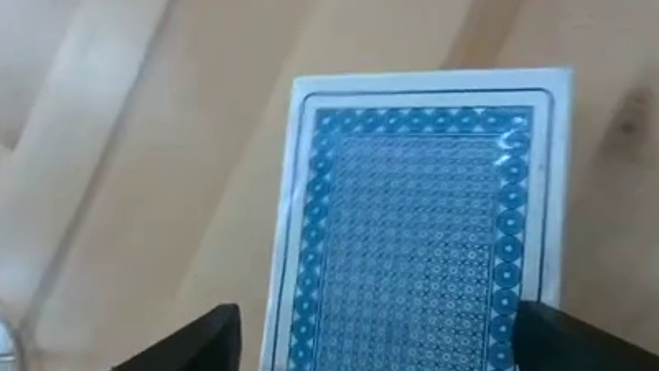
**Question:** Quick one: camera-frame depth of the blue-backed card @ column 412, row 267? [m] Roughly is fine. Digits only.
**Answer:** 0.11

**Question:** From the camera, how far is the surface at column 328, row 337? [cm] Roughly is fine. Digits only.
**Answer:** 12

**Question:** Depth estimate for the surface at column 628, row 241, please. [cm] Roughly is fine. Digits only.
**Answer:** 12

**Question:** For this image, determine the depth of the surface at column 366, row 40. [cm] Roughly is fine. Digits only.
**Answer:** 15

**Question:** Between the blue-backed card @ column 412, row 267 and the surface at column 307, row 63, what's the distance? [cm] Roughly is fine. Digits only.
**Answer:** 7

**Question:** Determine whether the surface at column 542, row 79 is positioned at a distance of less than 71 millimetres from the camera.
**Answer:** Nope

